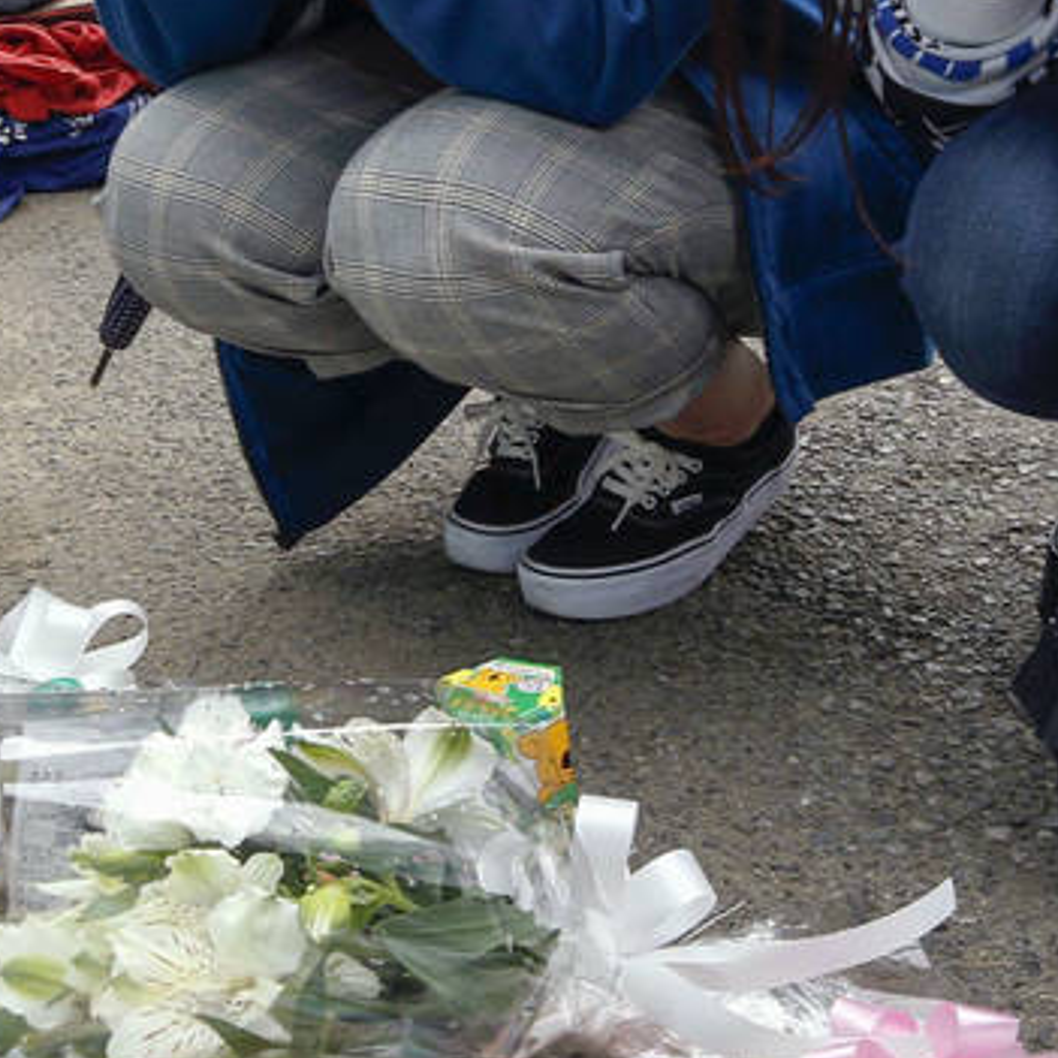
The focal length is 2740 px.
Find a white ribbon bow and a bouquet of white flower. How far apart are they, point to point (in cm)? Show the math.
White ribbon bow: at (703, 978), depth ≈ 124.3 cm
Bouquet of white flower: at (269, 890), depth ≈ 116.9 cm
Offset across the image ≈ 19.6 cm
Depth offset = 124.3 − 116.9 = 7.4 cm
Straight-line distance = √(offset across the image² + depth offset²) = √(19.6² + 7.4²) = 21.0 cm
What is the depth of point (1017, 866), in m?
1.520
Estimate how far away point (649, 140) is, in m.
1.661
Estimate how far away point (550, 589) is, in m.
1.820
